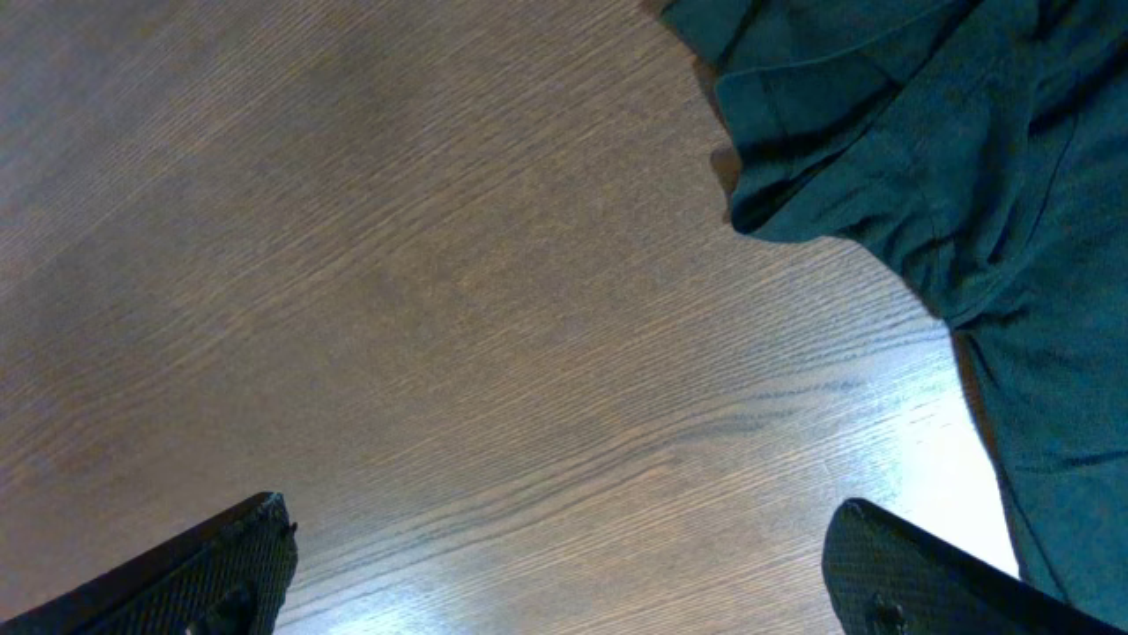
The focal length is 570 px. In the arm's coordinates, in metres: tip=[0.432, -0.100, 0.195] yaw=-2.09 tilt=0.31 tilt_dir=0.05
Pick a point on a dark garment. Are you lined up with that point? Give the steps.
Dark garment: pixel (926, 113)
Spot straight below the gripper: (629, 319)
Gap right in the picture ≈ 0.122 m
Gap up in the picture ≈ 0.094 m
Picture right, in the arm's axes = (cos(yaw), sin(yaw)) = (cos(-2.09), sin(-2.09)) = (-0.496, -0.868)
Picture up, in the arm's axes = (-sin(yaw), cos(yaw)) = (0.868, -0.496)
Move = gap right × picture right + gap up × picture up = 0.122 × (-0.496, -0.868) + 0.094 × (0.868, -0.496) = (0.021, -0.153) m
Goal = tip + move = (0.432, -0.100) + (0.021, -0.153) = (0.453, -0.253) m
Length of the move = √(0.021² + (-0.153)²) = 0.154 m
Lined up (within 0.02 m)? 0.154 ≥ 0.02, so no
